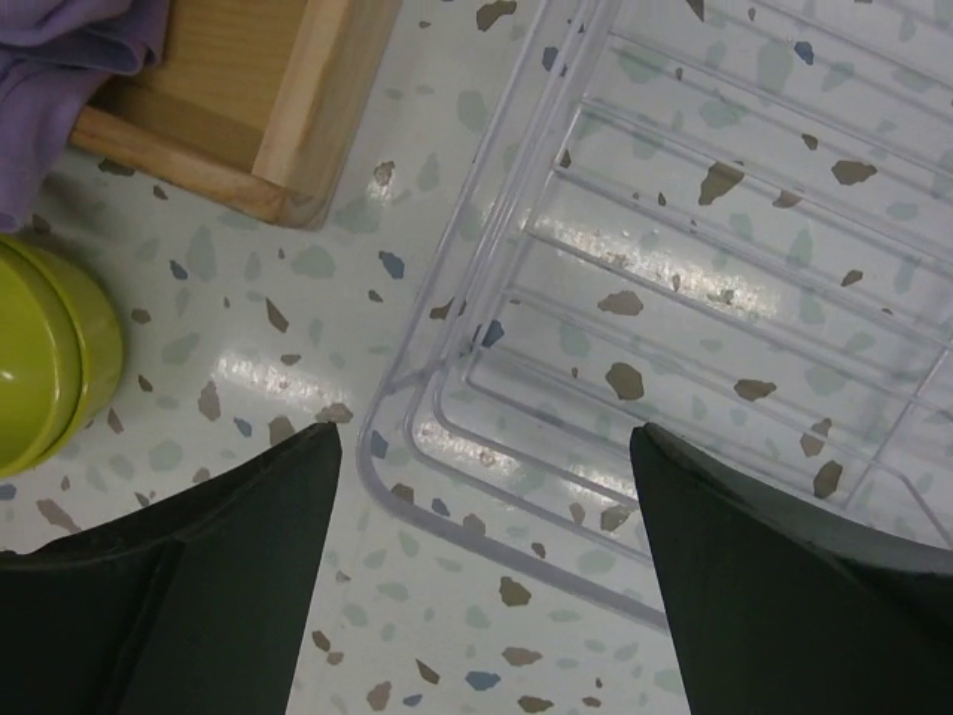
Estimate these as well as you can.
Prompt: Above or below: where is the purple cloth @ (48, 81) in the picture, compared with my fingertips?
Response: Above

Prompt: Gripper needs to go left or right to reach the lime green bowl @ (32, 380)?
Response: left

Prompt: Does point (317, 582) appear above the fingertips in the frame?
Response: No

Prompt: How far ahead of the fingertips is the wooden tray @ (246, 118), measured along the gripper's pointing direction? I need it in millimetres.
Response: 178

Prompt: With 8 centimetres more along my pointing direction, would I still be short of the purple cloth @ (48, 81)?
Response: Yes

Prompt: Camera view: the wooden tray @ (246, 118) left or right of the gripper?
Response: left

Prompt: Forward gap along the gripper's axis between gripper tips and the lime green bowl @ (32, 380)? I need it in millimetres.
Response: 90

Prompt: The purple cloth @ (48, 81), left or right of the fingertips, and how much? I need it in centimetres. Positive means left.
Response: +16.6

